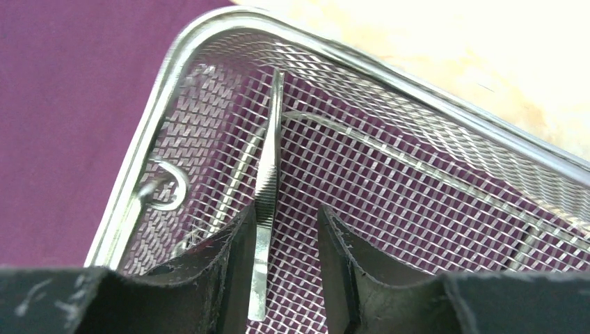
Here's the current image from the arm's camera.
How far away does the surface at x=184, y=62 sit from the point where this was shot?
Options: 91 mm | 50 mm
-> 91 mm
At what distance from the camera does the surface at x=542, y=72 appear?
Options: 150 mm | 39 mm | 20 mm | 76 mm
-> 150 mm
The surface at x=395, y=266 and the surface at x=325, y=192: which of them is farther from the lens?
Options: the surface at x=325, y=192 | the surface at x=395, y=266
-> the surface at x=325, y=192
